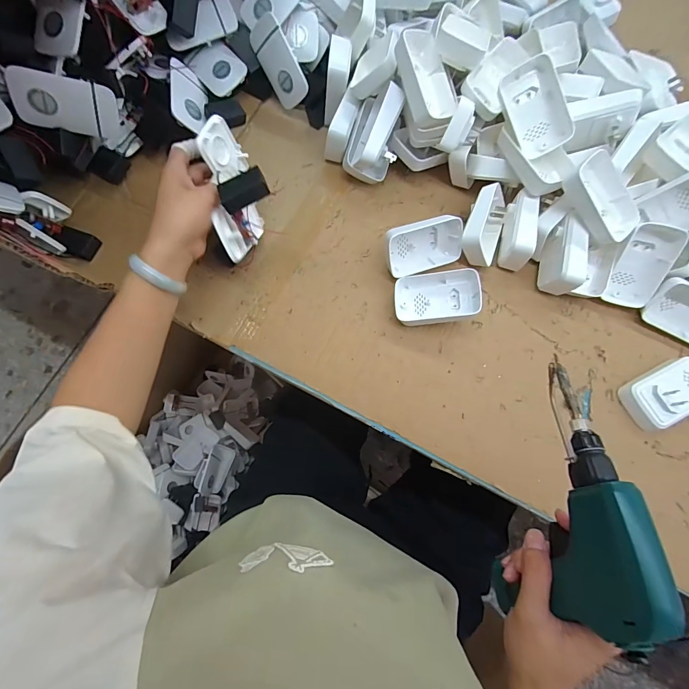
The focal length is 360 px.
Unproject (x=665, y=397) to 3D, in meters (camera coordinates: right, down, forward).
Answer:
(0.354, 0.059, 0.397)

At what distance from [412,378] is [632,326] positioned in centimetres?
28.6

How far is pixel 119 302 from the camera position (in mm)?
344

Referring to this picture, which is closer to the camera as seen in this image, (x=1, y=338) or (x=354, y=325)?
(x=354, y=325)

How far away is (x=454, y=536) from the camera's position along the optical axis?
485 mm

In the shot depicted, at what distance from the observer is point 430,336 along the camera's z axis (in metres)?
0.440

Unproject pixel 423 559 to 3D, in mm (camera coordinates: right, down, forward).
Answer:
(109, 299, 498)

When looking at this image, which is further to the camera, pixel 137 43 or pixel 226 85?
pixel 226 85

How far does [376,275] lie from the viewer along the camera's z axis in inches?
18.21

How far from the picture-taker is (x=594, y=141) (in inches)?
17.76

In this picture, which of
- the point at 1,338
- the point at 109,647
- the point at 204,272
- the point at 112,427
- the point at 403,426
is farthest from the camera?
the point at 1,338

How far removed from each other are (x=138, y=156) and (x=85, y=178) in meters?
0.076

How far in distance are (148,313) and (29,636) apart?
0.262 m

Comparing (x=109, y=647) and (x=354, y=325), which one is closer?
(x=109, y=647)

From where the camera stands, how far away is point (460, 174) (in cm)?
47.1

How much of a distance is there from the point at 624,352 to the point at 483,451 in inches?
8.55

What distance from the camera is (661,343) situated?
17.34 inches

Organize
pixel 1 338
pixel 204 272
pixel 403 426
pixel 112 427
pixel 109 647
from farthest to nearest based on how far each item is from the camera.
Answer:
pixel 1 338 > pixel 204 272 > pixel 403 426 > pixel 112 427 > pixel 109 647

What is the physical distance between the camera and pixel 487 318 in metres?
0.452

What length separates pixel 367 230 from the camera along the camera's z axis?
18.94 inches

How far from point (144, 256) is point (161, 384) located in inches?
33.83

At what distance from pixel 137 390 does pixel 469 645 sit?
479 mm

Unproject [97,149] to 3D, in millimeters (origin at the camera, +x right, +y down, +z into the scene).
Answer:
(-329, -259, 477)
